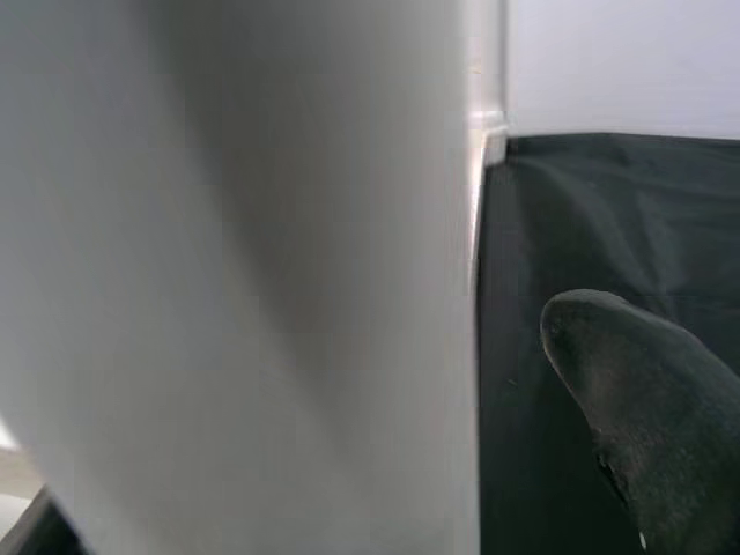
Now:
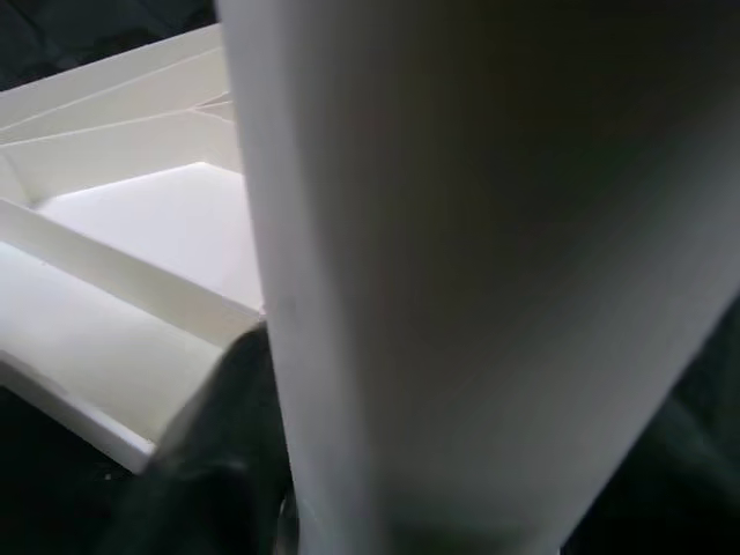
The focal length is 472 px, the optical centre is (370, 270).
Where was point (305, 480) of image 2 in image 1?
out of view
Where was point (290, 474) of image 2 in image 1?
out of view
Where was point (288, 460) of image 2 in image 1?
out of view
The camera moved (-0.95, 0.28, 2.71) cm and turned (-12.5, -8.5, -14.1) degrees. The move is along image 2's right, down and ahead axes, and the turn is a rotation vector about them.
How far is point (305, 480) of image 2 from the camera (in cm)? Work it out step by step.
Match in image 1: out of view, so can't triangulate
Depth by eye ≈ 6.2 cm
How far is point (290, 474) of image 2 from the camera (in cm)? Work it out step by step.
Match in image 1: out of view, so can't triangulate
Depth by eye ≈ 6.3 cm
